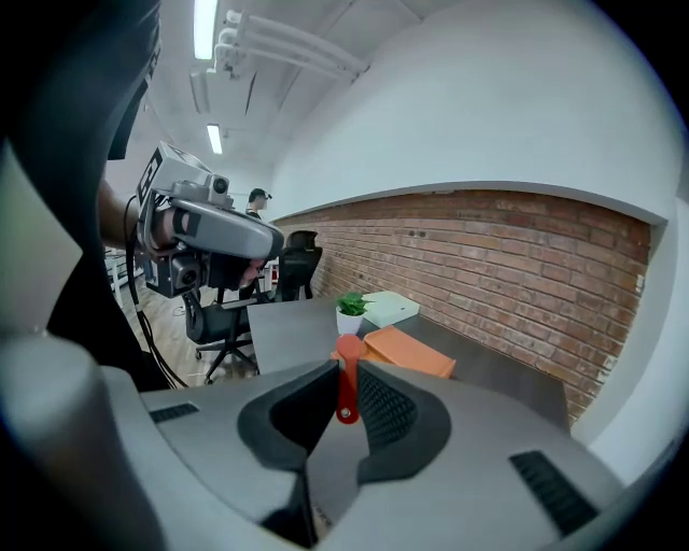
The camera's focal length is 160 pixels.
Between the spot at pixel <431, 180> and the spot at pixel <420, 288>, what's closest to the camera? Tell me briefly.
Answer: It looks like the spot at pixel <431, 180> is nearer.
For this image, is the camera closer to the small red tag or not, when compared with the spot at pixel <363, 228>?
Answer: Yes.
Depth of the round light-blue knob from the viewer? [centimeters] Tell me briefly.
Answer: No round light-blue knob in view, so I can't say.
